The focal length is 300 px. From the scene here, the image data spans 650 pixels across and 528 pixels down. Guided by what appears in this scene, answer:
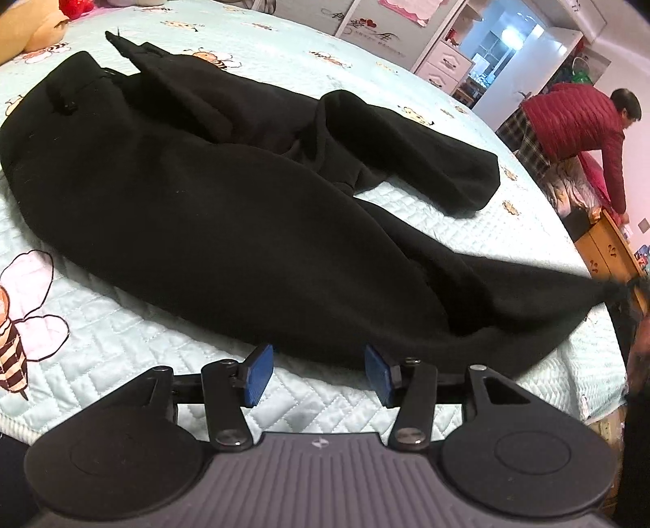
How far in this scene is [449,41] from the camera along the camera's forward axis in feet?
5.660

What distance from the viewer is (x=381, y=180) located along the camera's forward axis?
393 mm

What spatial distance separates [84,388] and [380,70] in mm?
1252

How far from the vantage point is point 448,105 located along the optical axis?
1118mm

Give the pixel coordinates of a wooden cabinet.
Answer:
(609, 252)

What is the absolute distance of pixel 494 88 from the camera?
236.4cm

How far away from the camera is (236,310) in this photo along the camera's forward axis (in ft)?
0.587

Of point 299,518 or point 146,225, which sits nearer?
point 299,518

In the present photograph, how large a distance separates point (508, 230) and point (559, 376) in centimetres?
32.7

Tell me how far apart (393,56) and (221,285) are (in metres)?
2.487

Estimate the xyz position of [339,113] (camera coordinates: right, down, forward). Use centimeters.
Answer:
(2.4, -20.3, 34.0)

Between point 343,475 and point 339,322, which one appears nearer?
point 343,475

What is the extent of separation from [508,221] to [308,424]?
0.619m

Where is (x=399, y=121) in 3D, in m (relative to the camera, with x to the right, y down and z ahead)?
(0.113, -0.219, 0.380)

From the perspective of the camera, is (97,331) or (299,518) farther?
(97,331)

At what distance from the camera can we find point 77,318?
0.146 m

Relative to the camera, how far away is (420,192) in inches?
17.25

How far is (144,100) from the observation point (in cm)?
22.2

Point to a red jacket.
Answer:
(576, 121)

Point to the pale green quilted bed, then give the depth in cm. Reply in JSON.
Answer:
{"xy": [121, 337], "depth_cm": 15.7}
